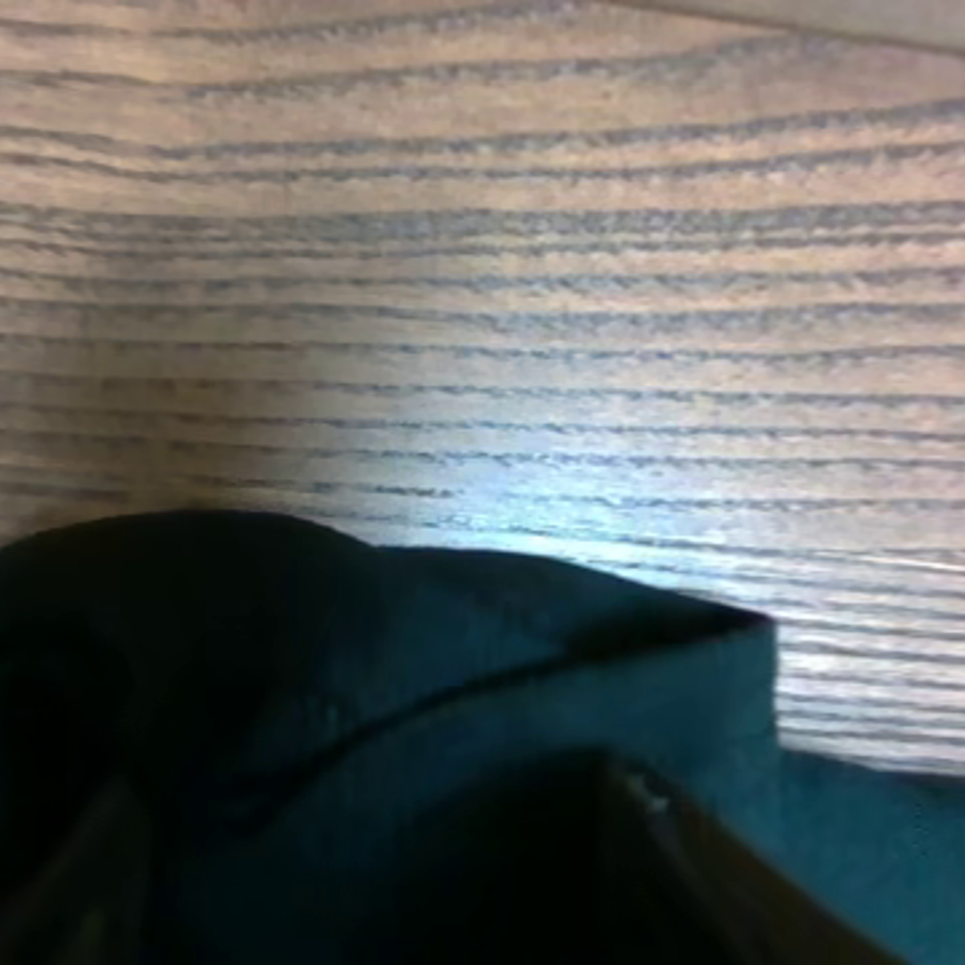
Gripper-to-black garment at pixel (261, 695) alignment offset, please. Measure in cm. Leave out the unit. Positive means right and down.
[-1.3, -0.3]

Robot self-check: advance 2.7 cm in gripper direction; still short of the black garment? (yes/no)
No

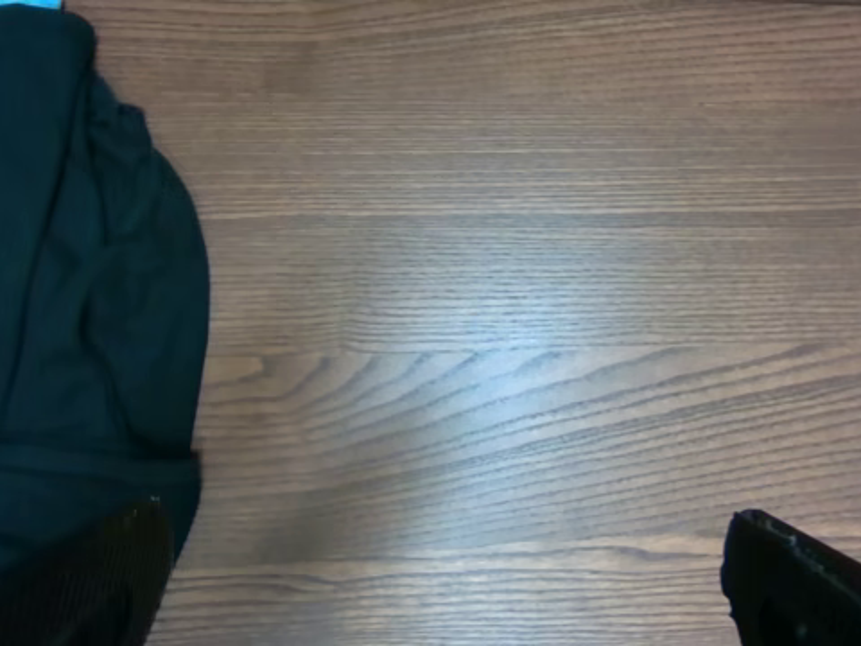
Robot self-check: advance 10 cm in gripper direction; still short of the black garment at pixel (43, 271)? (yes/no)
Yes

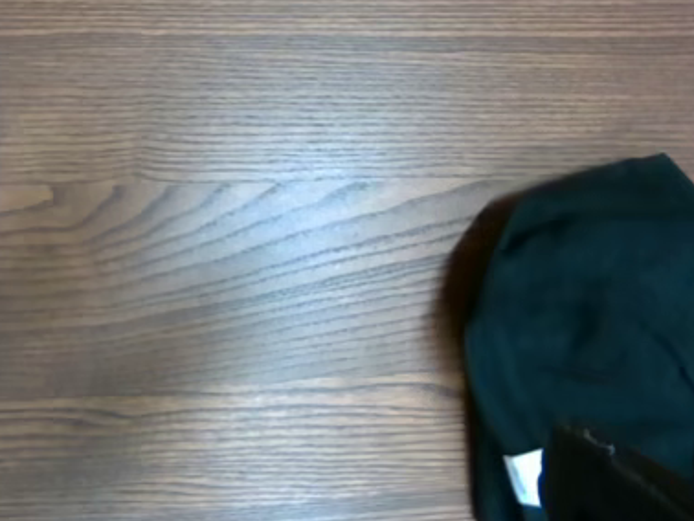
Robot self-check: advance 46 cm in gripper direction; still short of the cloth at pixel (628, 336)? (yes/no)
No

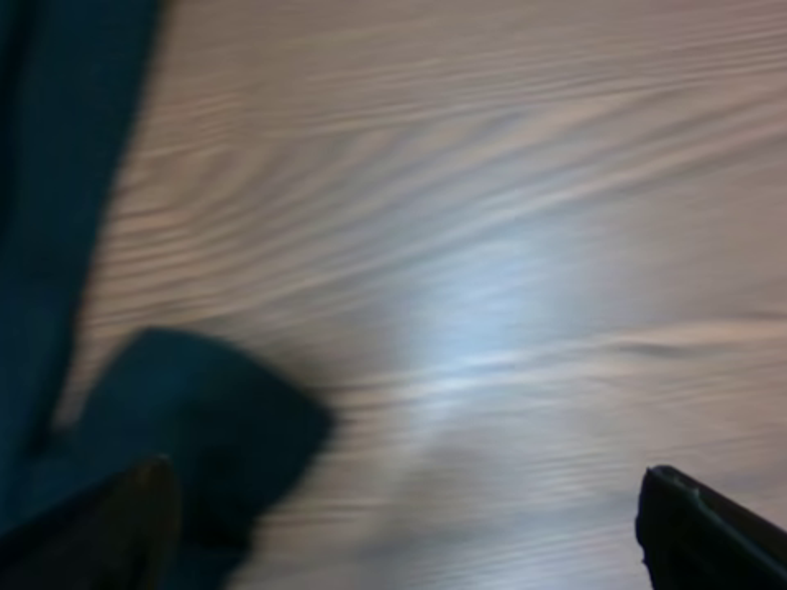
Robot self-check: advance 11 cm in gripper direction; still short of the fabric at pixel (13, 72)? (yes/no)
Yes

